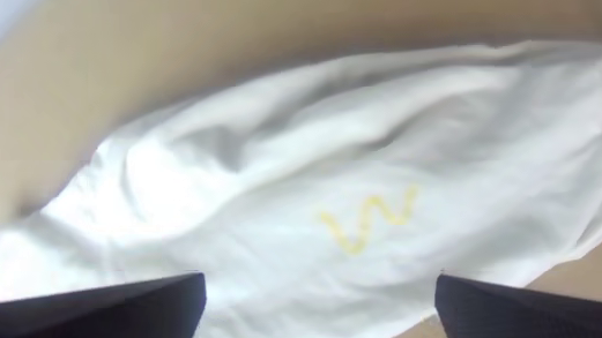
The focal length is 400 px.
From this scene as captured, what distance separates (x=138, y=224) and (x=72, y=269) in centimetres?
6.8

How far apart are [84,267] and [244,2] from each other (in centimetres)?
26.4

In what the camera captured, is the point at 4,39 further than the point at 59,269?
Yes

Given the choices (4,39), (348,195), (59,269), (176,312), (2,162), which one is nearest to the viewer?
(176,312)

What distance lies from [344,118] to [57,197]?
0.773 feet

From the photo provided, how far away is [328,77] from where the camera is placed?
269mm

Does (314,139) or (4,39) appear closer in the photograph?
(314,139)

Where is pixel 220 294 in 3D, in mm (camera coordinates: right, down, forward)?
(-52, 79, 240)

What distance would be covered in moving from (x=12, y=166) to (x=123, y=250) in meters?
0.155

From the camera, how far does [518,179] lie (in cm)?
22.7

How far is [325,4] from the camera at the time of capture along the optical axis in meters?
0.338

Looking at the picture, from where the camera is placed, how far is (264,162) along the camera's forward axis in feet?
0.789

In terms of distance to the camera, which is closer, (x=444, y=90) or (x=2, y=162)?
(x=444, y=90)

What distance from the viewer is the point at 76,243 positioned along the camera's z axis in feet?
0.882

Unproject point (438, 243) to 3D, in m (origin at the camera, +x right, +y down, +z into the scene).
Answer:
(0.080, 0.044, 0.221)

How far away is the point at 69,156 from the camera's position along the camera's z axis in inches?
11.70

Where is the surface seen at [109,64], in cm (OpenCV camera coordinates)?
(-17.7, -9.8, 32.9)

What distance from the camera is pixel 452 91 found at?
0.828 ft

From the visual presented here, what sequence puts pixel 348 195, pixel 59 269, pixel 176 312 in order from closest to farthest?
pixel 176 312 → pixel 348 195 → pixel 59 269

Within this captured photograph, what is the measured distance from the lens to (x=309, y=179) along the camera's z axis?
0.235 meters

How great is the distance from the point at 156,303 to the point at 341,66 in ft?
0.737

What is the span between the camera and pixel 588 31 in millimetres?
325

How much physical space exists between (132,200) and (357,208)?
0.505 ft
